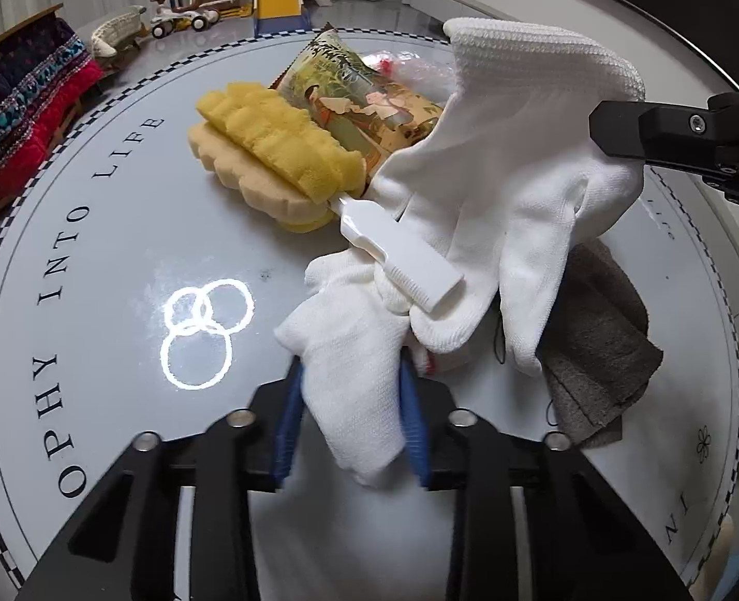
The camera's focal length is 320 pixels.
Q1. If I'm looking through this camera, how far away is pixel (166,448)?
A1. 66 mm

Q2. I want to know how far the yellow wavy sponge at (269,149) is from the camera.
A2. 118 mm

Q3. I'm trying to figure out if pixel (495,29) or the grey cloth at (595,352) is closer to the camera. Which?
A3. pixel (495,29)

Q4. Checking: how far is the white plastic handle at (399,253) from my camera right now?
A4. 111 mm

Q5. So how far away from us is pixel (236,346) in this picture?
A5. 128 mm

